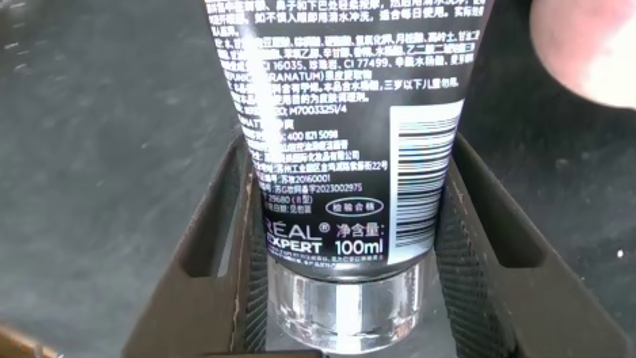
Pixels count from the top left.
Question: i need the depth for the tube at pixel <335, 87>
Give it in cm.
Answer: Approximately 8.1 centimeters.

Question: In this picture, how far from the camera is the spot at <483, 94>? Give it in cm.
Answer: Approximately 18.8 centimeters.

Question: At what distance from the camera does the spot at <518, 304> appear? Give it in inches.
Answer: Approximately 2.9 inches.

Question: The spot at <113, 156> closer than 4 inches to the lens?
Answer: No.

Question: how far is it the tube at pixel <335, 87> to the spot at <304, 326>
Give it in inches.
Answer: Approximately 2.4 inches.

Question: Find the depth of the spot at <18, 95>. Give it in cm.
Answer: Approximately 20.3 centimeters.

